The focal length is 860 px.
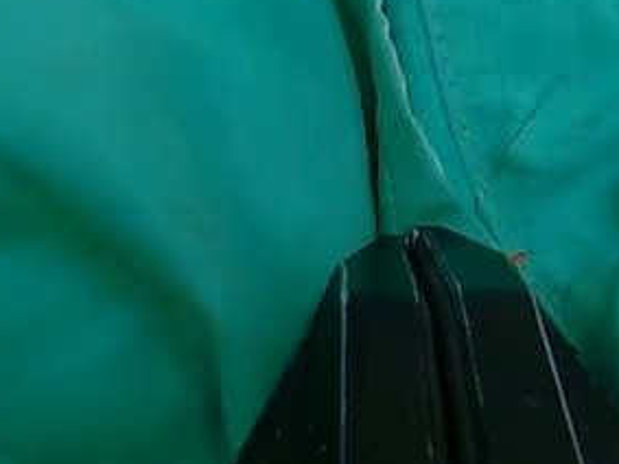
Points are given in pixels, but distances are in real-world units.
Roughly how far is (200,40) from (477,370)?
0.056 meters

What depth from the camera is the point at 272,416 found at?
70 mm

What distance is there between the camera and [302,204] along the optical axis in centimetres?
9.6

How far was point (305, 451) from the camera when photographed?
6.5cm

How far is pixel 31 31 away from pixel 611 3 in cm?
7.2

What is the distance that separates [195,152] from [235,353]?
0.076 feet

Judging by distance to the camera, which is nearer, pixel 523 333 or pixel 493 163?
pixel 523 333

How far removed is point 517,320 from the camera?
0.073m

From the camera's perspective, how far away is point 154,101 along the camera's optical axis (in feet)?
0.320

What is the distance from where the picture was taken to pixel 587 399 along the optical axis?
68 millimetres

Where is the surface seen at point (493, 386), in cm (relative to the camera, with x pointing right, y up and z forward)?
(1.4, -1.2, 6.6)

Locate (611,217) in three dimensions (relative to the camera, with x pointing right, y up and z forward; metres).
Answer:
(0.036, 0.002, 0.099)

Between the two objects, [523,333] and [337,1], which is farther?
[337,1]

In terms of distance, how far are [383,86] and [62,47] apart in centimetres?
3.7

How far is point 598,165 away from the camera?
3.99 inches

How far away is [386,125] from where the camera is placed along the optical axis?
3.95 inches

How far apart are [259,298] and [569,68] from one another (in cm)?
4.9

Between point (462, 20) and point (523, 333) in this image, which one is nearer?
point (523, 333)

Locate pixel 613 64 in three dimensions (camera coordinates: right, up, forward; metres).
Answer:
(0.039, 0.021, 0.106)

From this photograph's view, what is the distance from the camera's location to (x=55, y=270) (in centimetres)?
9.0
